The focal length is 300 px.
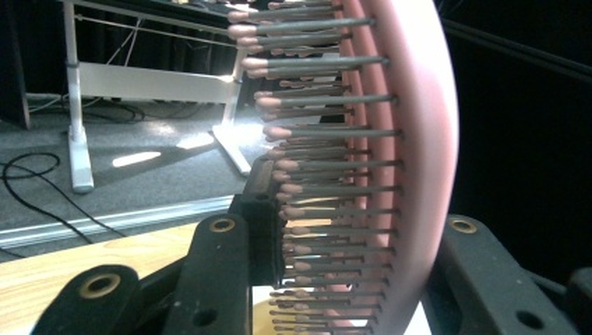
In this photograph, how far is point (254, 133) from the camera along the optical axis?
6.702 ft

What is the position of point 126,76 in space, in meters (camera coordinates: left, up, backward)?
(0.780, 0.423, -1.386)

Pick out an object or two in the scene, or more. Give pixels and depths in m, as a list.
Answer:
- brush (391,173): 0.065 m

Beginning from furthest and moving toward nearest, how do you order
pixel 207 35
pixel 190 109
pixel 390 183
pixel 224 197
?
1. pixel 190 109
2. pixel 207 35
3. pixel 224 197
4. pixel 390 183

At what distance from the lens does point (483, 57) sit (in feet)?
3.424

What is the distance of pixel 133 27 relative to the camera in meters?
1.471

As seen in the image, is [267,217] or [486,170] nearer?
[267,217]

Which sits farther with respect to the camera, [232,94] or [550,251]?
[232,94]

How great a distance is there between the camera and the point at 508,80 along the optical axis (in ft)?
3.262

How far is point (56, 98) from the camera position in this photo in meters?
1.569

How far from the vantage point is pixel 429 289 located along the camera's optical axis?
0.236 feet

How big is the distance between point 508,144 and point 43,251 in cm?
157.1

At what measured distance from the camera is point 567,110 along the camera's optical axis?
87.2cm

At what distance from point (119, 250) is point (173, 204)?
983 mm

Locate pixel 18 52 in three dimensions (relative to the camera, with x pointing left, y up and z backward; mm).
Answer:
(1014, 423, -1103)

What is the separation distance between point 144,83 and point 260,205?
1600 mm

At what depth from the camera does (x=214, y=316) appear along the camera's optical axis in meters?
0.051

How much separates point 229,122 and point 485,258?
71.34 inches
